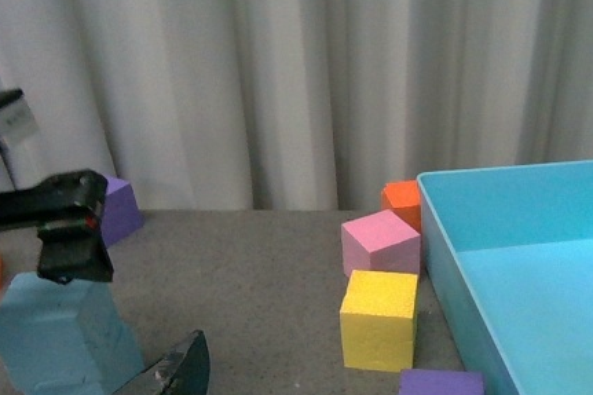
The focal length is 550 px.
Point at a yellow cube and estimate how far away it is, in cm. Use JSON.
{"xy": [379, 311], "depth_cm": 42.3}
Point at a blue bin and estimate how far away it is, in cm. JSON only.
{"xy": [564, 267], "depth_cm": 57.9}
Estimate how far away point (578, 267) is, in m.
0.579
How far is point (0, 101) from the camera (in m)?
0.281
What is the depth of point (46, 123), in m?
0.632
